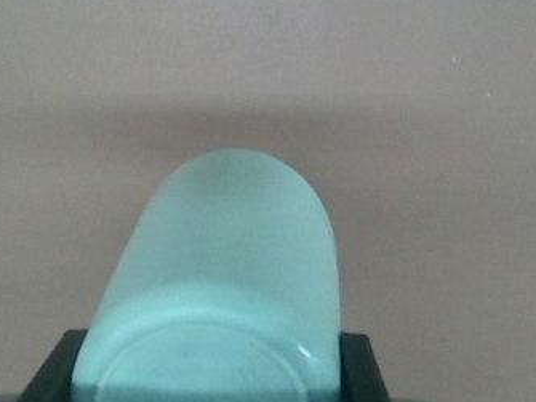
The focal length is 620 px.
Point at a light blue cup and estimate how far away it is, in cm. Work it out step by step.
Location: (205, 375)
Edge pixels: (90, 331), (337, 337)
Apparent size = √((337 - 90)² + (337 - 331)²) = 247 px
Physical size ≈ 5.1 cm
Distance from the camera = focal length · physical size / apparent size = 620 · 5.1 / 247 = 12.8 cm
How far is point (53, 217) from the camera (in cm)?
40.2
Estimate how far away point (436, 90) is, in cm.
38.8
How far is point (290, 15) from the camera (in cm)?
37.8
